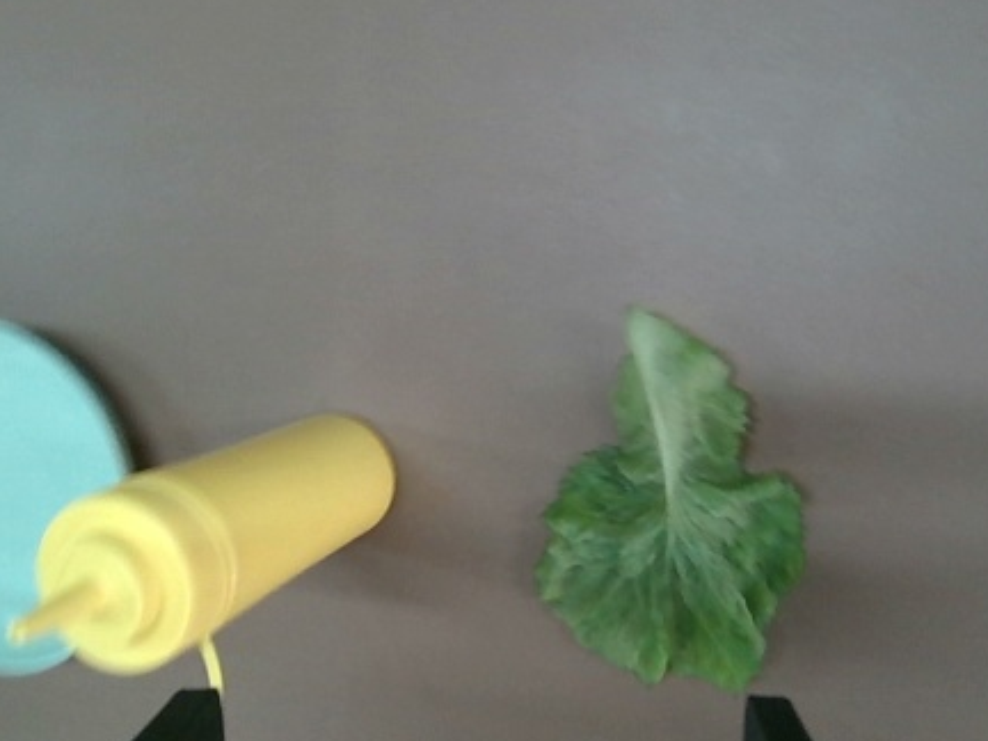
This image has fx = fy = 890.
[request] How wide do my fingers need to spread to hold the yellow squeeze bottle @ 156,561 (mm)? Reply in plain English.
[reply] The estimated width of the yellow squeeze bottle @ 156,561 is 59 mm.
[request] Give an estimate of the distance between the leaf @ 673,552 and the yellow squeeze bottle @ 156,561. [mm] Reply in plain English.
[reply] distance from the leaf @ 673,552 to the yellow squeeze bottle @ 156,561 is roughly 211 mm
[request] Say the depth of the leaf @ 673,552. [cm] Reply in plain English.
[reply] Looking through the camera, the leaf @ 673,552 is about 39 cm away.
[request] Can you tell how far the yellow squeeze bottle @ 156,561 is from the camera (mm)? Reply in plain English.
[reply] Looking through the camera, the yellow squeeze bottle @ 156,561 is about 286 mm away.
